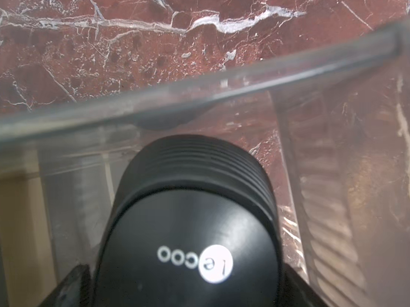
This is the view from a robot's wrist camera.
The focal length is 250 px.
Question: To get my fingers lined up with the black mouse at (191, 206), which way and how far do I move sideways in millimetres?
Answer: The TCP must translate sideways to align with the black mouse at (191, 206), by 3 mm right.

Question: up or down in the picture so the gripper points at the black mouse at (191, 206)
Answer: In the camera picture, the jaws need to travel toward the black mouse at (191, 206) by going up.

